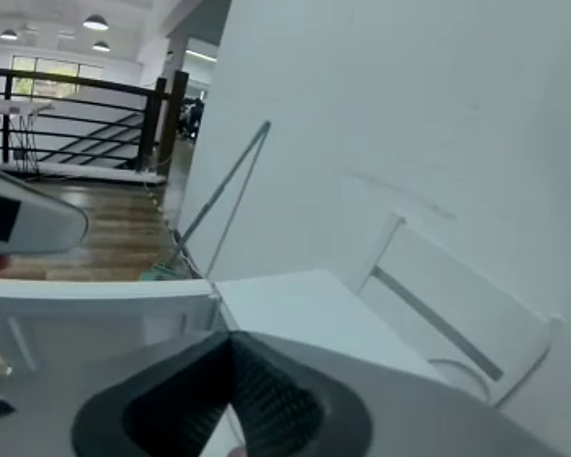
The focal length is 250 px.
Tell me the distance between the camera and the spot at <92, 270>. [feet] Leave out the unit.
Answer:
3.5
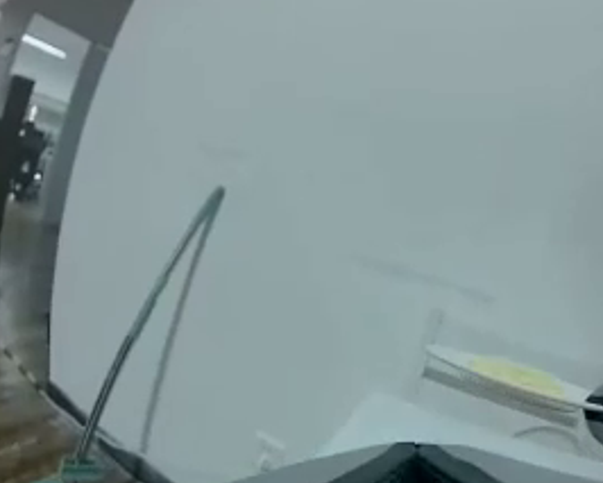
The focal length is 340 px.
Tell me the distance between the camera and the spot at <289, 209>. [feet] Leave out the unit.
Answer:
2.5
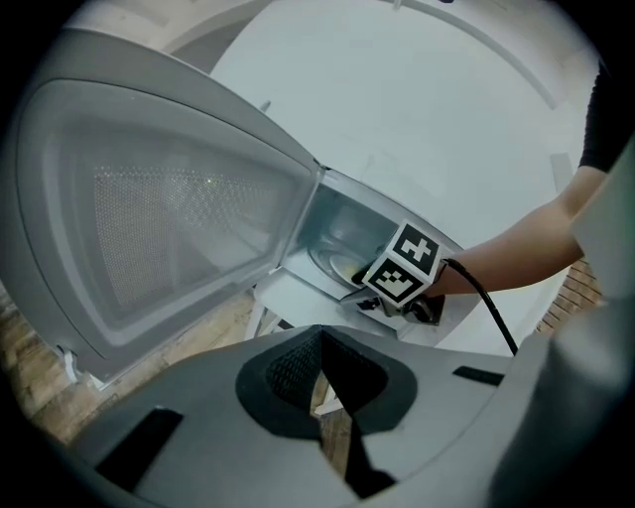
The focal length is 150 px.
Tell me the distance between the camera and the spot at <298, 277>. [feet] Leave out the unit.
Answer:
1.1
